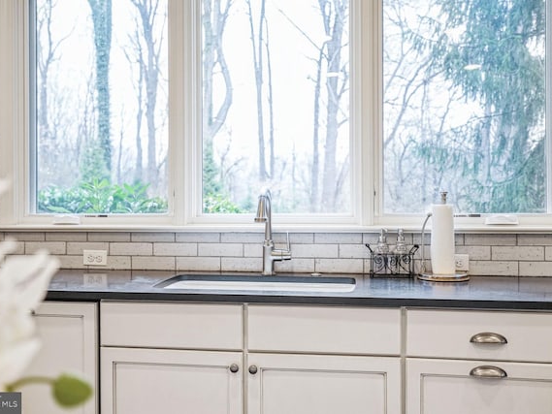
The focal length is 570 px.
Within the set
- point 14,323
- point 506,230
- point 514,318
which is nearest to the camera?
point 14,323

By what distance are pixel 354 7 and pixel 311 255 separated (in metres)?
1.20

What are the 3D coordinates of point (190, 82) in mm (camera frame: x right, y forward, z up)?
(-423, 2805, 614)

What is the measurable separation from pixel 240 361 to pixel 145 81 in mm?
1537

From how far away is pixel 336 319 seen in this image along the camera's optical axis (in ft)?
6.72

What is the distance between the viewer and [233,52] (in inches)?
112

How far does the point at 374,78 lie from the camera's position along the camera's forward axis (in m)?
2.70

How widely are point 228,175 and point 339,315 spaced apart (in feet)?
3.48

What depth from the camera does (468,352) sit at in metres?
1.98

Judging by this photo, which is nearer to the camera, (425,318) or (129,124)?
(425,318)

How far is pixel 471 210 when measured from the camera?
2.67 metres

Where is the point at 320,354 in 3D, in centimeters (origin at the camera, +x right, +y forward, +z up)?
(16, 205, -53)

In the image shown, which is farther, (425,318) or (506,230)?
(506,230)

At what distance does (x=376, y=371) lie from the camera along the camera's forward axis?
79.5 inches

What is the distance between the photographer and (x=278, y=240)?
2698 millimetres

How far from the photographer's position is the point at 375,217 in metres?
2.70

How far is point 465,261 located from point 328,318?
864 mm

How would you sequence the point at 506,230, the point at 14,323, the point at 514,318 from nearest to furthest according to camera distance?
the point at 14,323 → the point at 514,318 → the point at 506,230

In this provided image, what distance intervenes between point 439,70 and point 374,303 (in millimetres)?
1277

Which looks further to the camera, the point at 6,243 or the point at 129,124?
the point at 129,124

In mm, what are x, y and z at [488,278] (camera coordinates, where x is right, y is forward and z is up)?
(926, 2497, -313)

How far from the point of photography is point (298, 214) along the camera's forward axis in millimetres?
2759

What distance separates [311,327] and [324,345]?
0.08 meters
